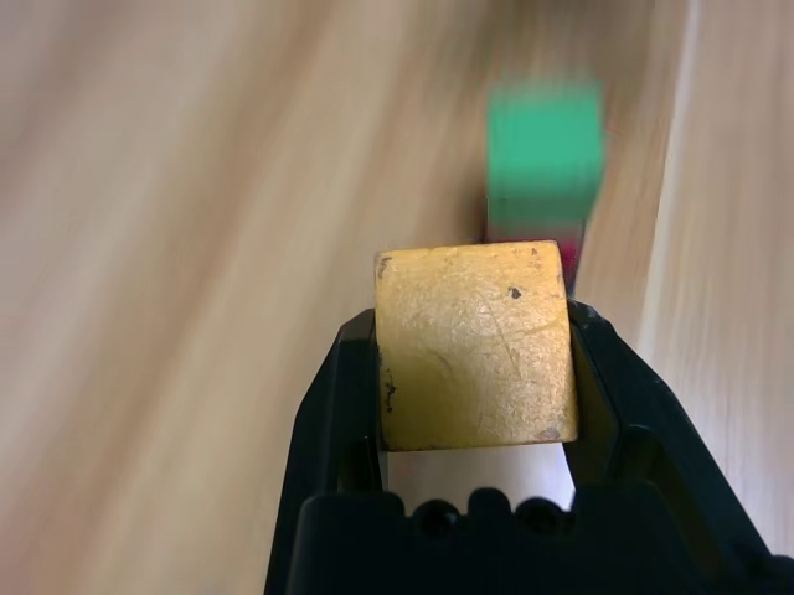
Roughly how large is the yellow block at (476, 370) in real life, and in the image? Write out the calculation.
Actual size ≈ 4.2 cm
Opposite edges: (468, 246), (481, 447)
Size in the image = √((481 - 468)² + (447 - 246)²) = 201 px
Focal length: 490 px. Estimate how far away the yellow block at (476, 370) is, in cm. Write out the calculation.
Distance from the camera = focal length · actual size / size in the image = 490 · 4.2 / 201 = 10.2 cm
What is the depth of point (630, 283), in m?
0.23
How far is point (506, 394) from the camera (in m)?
0.10
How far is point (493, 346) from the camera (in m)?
0.10
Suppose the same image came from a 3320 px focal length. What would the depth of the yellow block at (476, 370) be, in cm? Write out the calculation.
Distance from the camera = focal length · actual size / size in the image = 3320 · 4.2 / 201 = 69.4 cm
